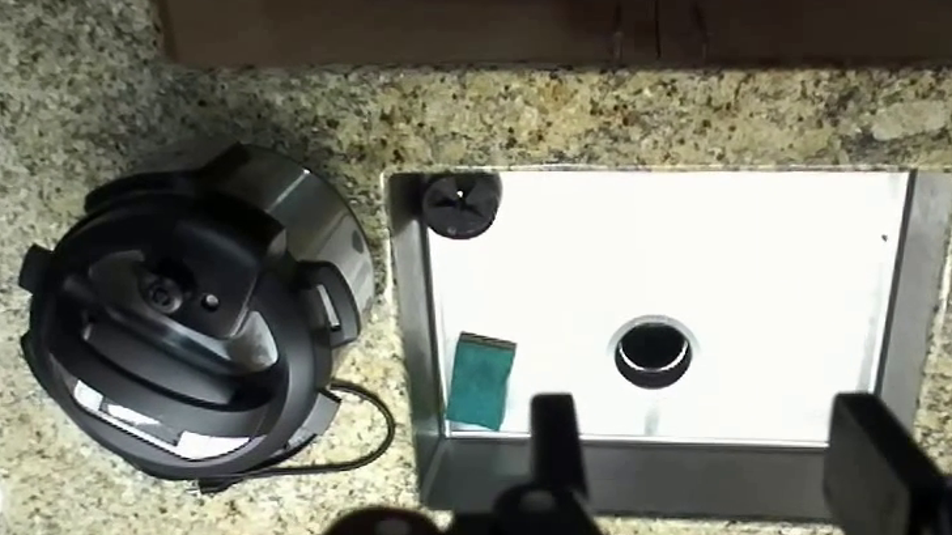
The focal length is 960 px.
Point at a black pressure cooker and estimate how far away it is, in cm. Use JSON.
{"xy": [202, 287], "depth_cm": 67.8}
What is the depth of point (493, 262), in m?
1.070
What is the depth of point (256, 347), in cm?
71.0
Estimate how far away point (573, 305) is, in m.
1.096
